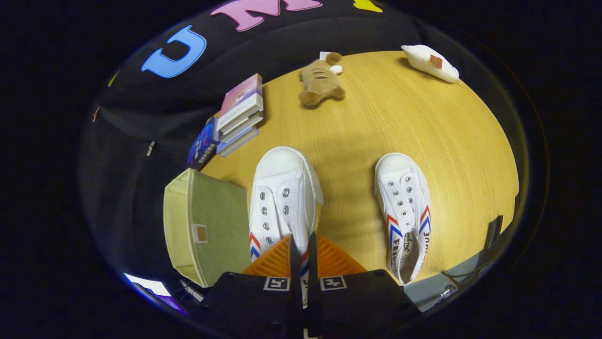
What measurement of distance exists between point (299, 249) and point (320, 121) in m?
0.325

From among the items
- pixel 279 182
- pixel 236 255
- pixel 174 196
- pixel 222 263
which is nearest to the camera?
pixel 279 182

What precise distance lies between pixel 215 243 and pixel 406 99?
1.803 feet

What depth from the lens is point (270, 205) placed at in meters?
0.149

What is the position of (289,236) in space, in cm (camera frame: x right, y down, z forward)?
(-1.5, 6.4, 13.2)

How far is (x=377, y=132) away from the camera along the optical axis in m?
0.284

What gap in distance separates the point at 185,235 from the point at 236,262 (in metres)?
0.199

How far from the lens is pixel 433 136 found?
0.224 meters

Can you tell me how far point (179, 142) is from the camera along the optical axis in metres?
0.743

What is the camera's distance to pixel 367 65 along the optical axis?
1.144 ft

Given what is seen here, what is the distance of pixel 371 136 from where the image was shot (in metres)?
0.288

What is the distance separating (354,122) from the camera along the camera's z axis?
0.313 meters

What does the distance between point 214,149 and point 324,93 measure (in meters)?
0.448

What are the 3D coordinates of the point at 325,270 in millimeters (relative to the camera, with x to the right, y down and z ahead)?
(13, 69, 81)

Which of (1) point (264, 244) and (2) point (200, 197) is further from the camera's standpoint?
(2) point (200, 197)

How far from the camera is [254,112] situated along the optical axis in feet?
1.185

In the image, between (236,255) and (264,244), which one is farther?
(236,255)

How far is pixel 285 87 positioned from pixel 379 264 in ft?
2.110

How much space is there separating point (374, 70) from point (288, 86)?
12.02 inches

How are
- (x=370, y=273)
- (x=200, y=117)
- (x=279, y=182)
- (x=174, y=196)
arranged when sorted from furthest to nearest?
(x=200, y=117) > (x=174, y=196) > (x=279, y=182) > (x=370, y=273)

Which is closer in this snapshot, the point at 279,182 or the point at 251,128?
the point at 279,182

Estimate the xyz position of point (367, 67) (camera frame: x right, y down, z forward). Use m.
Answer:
(0.197, -0.398, 0.346)

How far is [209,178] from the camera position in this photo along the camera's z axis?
277 mm
